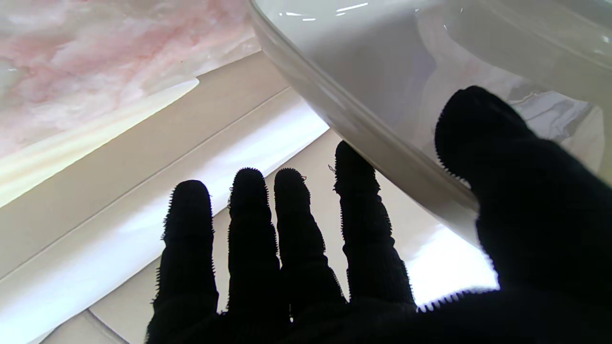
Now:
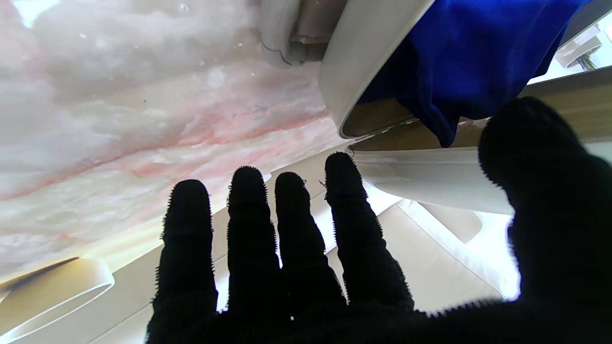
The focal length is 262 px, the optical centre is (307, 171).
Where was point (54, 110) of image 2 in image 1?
out of view
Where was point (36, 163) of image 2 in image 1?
out of view
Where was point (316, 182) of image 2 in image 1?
[262, 87]
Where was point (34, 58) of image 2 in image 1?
out of view
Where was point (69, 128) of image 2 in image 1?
out of view
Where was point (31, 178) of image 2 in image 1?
out of view
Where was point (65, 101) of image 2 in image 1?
out of view
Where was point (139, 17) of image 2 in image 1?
out of view
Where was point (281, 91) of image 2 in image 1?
out of view
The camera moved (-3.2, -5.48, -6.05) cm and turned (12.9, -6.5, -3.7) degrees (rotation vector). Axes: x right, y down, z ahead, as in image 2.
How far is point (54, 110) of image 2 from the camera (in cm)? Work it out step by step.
In image 1: out of view, so can't triangulate
Depth by eye ≈ 14.4 cm
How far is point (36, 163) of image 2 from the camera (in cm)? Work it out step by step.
In image 1: out of view, so can't triangulate
Depth by eye ≈ 17.2 cm
